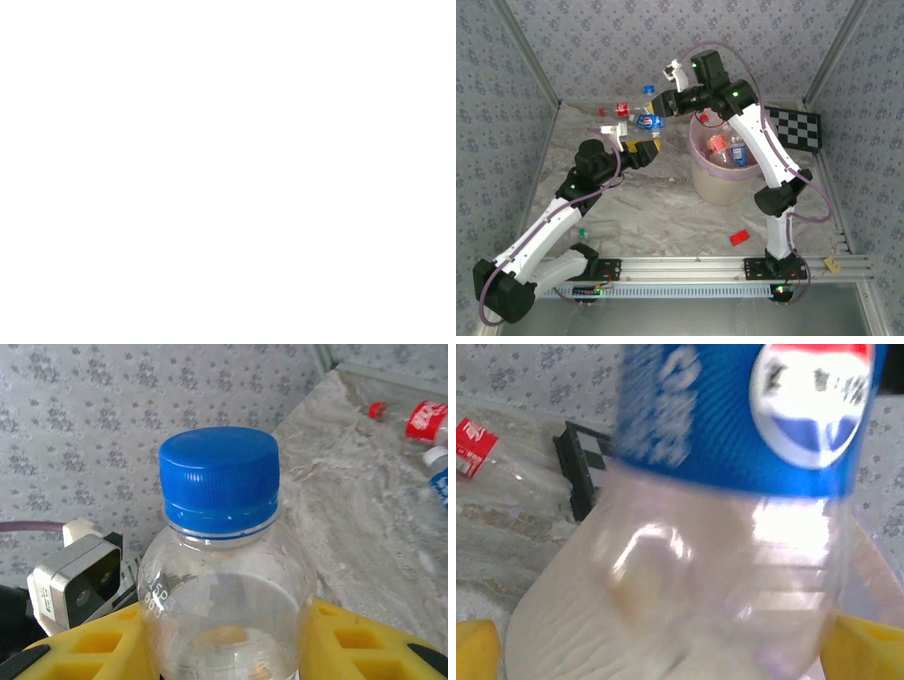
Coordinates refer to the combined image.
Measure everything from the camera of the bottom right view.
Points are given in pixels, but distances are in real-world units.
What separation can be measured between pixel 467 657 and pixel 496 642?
14 mm

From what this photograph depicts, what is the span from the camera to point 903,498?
2.207 feet

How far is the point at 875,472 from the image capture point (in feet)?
2.295

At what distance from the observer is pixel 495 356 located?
55.0 centimetres

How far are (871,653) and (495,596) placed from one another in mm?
406

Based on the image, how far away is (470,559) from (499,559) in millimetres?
34

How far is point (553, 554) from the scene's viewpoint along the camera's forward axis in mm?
493

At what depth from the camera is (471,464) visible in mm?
436

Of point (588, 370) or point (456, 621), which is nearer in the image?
point (456, 621)

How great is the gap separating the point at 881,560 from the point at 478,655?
0.353 meters

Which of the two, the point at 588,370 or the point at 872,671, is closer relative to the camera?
the point at 872,671

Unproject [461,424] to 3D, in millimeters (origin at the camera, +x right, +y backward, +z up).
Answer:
(-258, -427, 103)

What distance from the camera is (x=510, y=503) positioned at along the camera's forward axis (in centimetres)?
49.3

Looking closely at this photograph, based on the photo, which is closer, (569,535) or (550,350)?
(569,535)

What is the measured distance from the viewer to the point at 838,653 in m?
0.089

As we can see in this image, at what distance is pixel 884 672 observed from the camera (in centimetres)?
7.2

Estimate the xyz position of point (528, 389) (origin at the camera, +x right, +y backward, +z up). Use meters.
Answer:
(-0.262, -0.634, 0.212)
